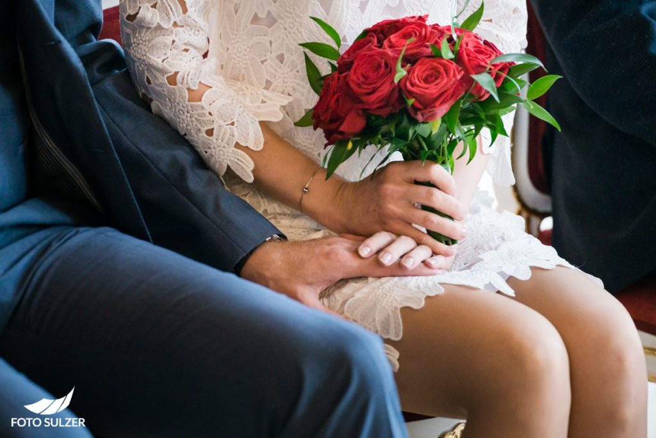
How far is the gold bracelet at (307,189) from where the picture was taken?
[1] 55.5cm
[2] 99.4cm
2
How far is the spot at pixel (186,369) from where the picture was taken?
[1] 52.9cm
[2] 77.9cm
2
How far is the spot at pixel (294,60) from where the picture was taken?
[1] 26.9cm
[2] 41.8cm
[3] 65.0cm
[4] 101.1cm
4
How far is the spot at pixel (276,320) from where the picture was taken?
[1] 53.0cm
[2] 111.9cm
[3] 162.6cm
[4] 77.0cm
4
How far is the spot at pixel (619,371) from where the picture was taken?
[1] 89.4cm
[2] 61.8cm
1
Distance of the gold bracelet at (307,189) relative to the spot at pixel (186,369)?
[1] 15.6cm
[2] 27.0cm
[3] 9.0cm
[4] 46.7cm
2
